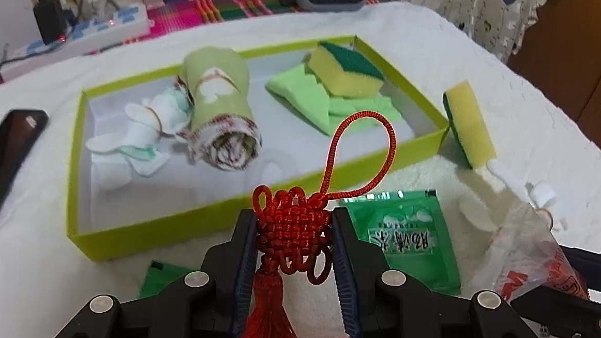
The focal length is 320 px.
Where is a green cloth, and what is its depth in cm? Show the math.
Position in the image: (201, 60)
Opposite edges: (189, 90), (249, 81)
Size in the image = √((249 − 189)² + (90 − 81)²) = 61 px
True size ≈ 4.7 cm
Depth = focal length × true size / size in the image = 320 × 4.7 / 61 = 24.7 cm
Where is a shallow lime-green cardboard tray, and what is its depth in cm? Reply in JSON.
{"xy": [126, 240], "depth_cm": 16.5}
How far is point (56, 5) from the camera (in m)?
0.342
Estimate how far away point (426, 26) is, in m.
0.433
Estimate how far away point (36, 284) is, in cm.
14.9
